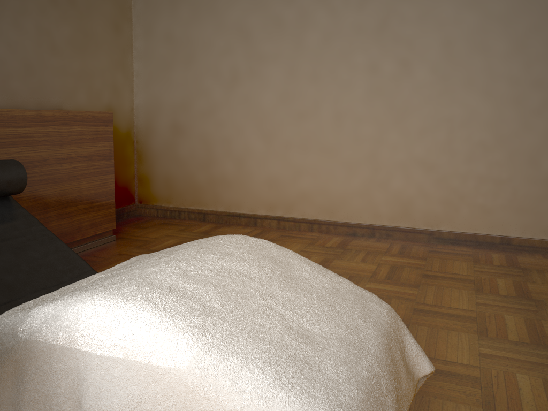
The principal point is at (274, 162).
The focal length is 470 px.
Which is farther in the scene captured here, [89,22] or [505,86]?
[89,22]

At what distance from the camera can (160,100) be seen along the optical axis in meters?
4.01

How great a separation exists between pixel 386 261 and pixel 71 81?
8.32ft

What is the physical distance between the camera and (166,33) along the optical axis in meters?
3.94

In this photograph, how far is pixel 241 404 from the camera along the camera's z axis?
78 centimetres

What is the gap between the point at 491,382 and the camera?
1.55 m

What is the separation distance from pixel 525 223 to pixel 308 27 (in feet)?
6.57

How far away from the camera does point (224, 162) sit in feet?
12.6

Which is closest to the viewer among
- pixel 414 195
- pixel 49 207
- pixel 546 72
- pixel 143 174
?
pixel 49 207

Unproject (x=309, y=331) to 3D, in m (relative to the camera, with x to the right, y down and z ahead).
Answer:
(0.07, 0.35, 0.98)

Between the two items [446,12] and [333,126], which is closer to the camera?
[446,12]

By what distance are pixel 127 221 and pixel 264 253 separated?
2926 mm

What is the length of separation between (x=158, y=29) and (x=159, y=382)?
140 inches

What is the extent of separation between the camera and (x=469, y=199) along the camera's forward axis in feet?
10.4

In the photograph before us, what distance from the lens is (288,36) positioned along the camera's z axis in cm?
355

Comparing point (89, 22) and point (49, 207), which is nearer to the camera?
point (49, 207)

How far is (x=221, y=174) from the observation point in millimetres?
3856

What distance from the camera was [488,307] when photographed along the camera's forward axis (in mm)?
2160

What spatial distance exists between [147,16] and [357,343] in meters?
3.61

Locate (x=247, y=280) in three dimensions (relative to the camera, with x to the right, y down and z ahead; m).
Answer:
(-0.06, 0.27, 1.09)

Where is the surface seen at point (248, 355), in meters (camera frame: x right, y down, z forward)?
(-0.04, 0.34, 0.83)

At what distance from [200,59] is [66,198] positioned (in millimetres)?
1580

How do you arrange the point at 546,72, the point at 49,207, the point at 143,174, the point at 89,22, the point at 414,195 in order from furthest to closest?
the point at 143,174
the point at 89,22
the point at 414,195
the point at 546,72
the point at 49,207
